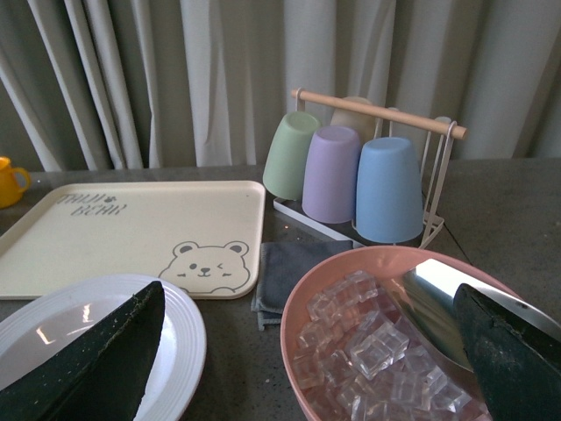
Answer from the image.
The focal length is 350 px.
### Compute the depth of the spot at (12,272) in camera coordinates. Give it in metres. Digits only.
0.444

### Is the spot at (157,124) out past 0.4 m from the camera?
Yes

### Range to the spot at (310,314)? Give it in metres. Digits only.
0.296

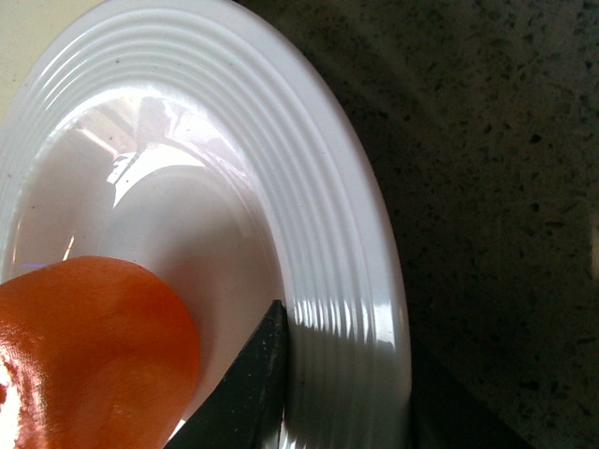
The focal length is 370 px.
### Compute the depth of the spot at (52,305) in camera coordinates. Give it in metres. Digits only.
0.104

### Is the spot at (284,422) out past 0.1 m from the camera?
No

### Range to the spot at (20,155)? Give it in metres. Digits only.
0.158

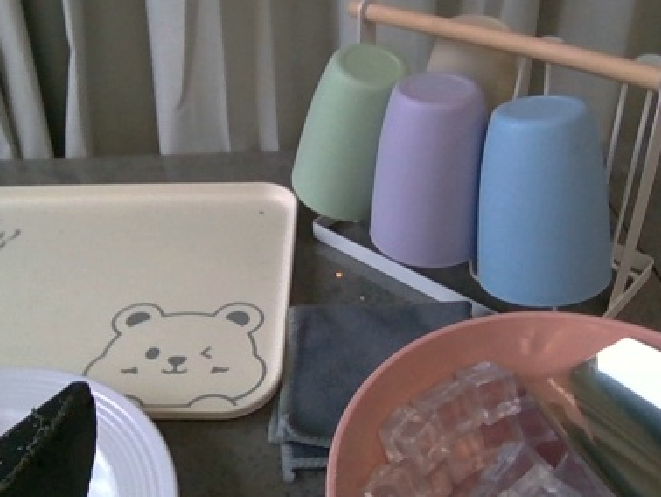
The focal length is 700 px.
### Compute the depth of the spot at (618,412) in camera coordinates. Give it in metres. Digits only.
0.310

### Is the spot at (203,74) out past 0.31 m from the camera?
Yes

### Range to the spot at (79,231)? Give it in metres. Digits only.
0.569

